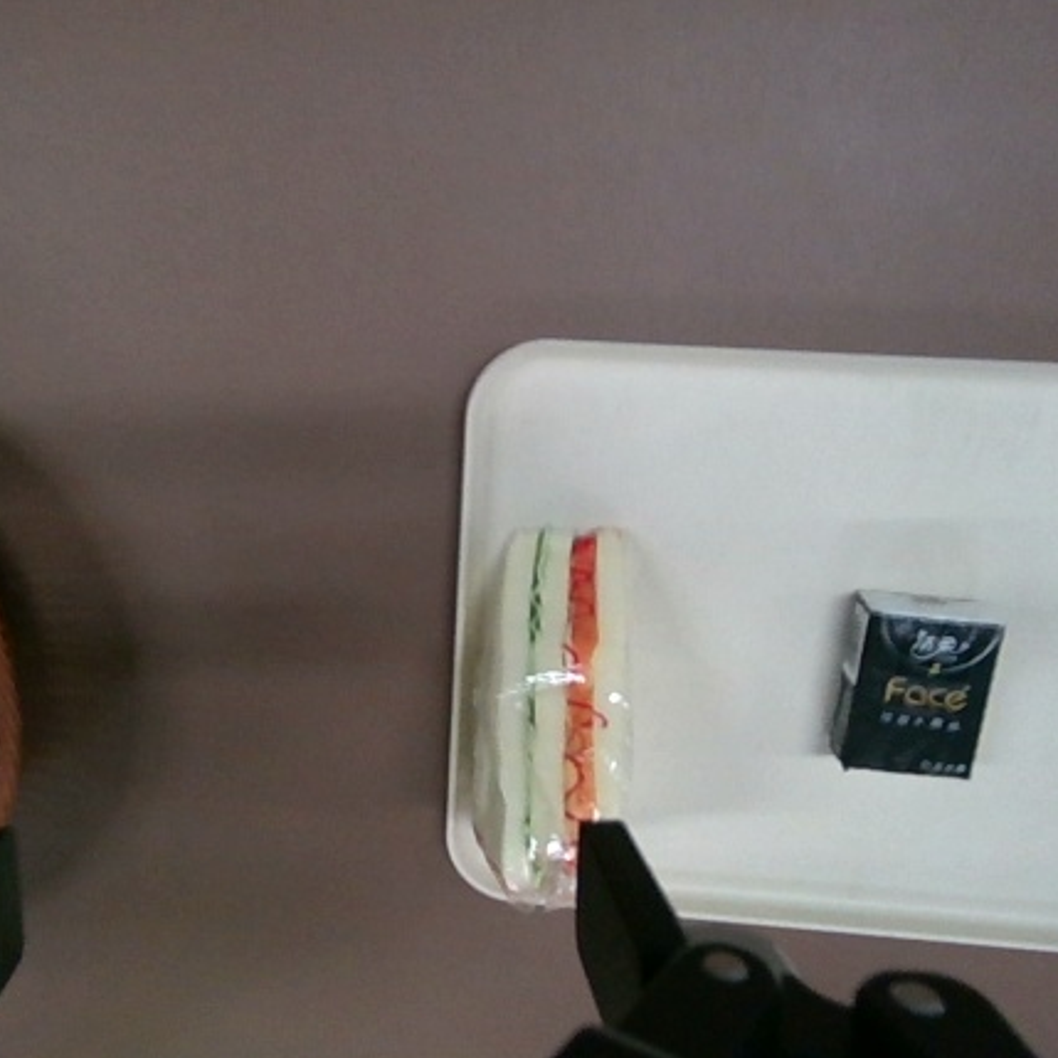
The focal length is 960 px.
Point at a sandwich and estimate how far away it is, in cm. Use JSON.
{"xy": [551, 709], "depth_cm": 39.3}
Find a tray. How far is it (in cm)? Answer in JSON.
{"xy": [1009, 442], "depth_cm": 39.0}
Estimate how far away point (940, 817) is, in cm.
43.5
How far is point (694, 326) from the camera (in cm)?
39.2
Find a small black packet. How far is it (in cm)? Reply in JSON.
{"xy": [916, 681], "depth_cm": 39.0}
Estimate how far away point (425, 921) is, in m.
0.481
